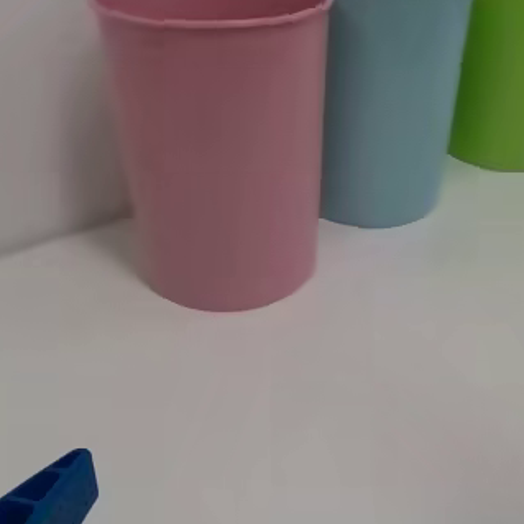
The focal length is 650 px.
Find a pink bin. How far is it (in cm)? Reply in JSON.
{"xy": [220, 104], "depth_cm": 40.9}
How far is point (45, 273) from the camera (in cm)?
54.2
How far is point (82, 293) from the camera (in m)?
0.524
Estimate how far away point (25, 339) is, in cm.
47.8
